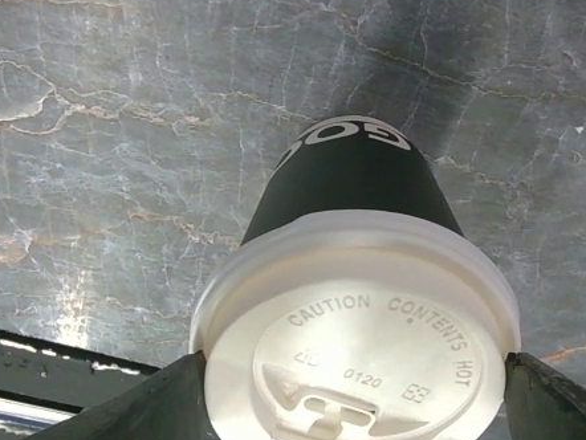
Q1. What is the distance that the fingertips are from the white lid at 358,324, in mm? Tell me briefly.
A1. The fingertips are 23 mm from the white lid at 358,324.

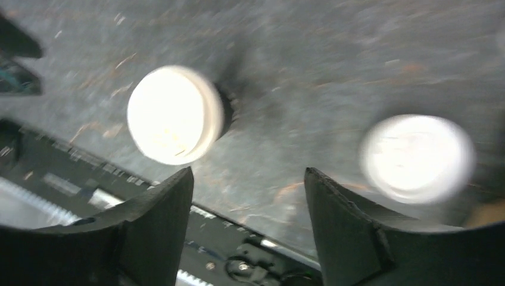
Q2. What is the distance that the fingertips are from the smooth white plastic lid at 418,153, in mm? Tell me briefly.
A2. The fingertips are 212 mm from the smooth white plastic lid at 418,153.

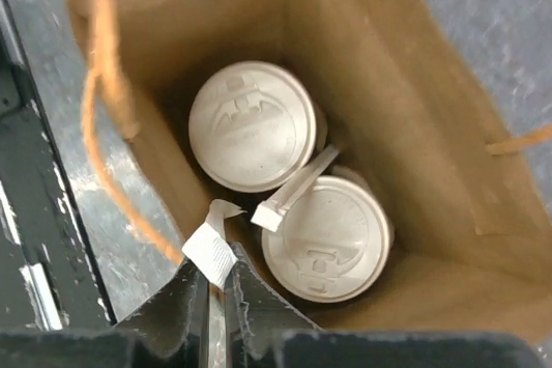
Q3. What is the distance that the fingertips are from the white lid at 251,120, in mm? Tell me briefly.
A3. The fingertips are 171 mm from the white lid at 251,120.

